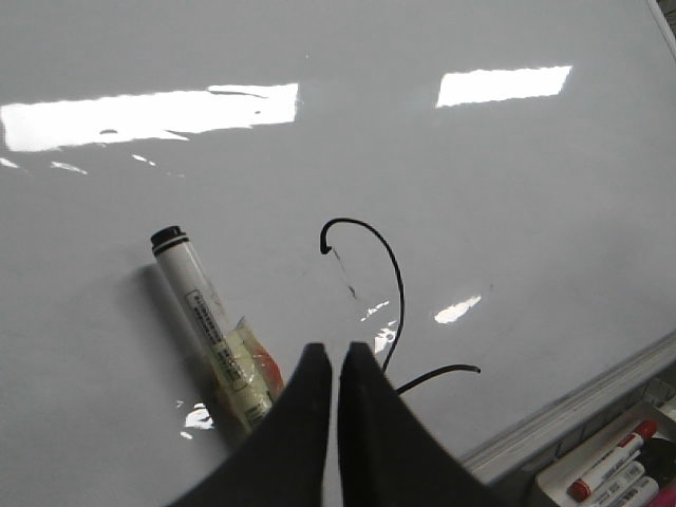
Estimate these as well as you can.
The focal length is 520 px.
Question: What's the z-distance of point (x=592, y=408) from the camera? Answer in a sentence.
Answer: Seen from the camera, point (x=592, y=408) lies at a depth of 0.335 m.

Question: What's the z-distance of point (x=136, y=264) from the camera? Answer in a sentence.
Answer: Seen from the camera, point (x=136, y=264) lies at a depth of 0.224 m.

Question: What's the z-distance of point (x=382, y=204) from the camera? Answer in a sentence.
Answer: Seen from the camera, point (x=382, y=204) lies at a depth of 0.301 m.

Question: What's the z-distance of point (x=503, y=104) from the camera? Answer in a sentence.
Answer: Seen from the camera, point (x=503, y=104) lies at a depth of 0.386 m.

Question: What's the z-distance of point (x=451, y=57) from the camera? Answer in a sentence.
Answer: Seen from the camera, point (x=451, y=57) lies at a depth of 0.373 m.

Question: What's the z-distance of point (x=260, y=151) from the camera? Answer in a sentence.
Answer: Seen from the camera, point (x=260, y=151) lies at a depth of 0.271 m.

